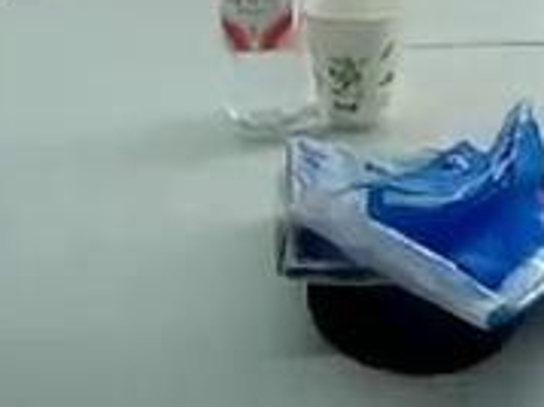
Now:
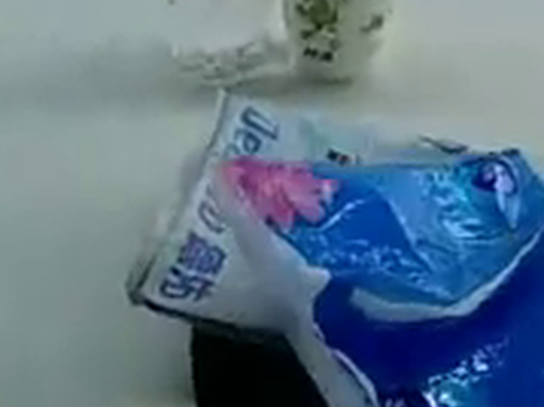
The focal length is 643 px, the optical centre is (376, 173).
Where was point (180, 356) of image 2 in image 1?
[294, 306]
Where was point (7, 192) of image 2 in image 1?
[113, 220]
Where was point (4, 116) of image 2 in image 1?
[91, 171]
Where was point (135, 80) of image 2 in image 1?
[198, 140]
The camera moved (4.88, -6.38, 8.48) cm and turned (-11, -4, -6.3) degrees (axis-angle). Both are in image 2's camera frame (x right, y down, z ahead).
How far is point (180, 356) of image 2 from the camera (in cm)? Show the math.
In image 1: (294, 306)
Lens distortion: too large to triangulate
Depth by eye ≈ 21.4 cm
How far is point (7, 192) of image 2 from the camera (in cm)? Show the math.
In image 1: (113, 220)
Lens distortion: too large to triangulate
Depth by eye ≈ 26.5 cm
